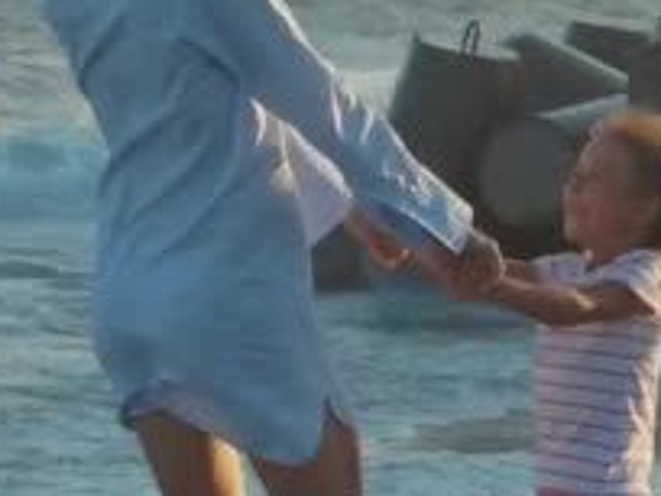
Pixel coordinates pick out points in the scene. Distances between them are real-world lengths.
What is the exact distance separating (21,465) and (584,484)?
16.9 feet

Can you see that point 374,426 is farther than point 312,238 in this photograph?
Yes

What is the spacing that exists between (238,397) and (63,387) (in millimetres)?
7794

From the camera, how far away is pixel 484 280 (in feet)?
14.4

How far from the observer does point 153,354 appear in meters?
4.34

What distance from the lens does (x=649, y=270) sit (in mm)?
4966

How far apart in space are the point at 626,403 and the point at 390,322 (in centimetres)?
970

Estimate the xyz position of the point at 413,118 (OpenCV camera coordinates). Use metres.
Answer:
(0.39, -0.62, 17.10)

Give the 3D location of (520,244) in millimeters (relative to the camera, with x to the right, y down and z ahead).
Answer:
(845, -15, 16043)

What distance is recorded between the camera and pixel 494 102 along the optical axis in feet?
56.1

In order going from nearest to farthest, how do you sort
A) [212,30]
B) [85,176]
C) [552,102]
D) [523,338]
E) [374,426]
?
[212,30]
[374,426]
[523,338]
[552,102]
[85,176]

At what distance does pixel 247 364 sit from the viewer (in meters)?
4.34

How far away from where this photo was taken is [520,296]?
15.1 feet

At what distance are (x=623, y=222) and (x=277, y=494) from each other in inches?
31.6

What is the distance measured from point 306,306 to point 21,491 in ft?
16.9

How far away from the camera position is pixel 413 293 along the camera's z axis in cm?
1591

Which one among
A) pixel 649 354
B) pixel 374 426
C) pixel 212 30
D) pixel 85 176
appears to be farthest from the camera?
pixel 85 176

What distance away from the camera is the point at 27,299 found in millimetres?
15746

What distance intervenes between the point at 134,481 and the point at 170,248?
5.22 metres

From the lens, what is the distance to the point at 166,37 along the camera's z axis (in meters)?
4.31

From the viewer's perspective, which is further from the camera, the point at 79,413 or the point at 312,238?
the point at 79,413

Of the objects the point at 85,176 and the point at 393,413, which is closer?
the point at 393,413

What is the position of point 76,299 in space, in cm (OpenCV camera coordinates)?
(-112, 23, 1590)
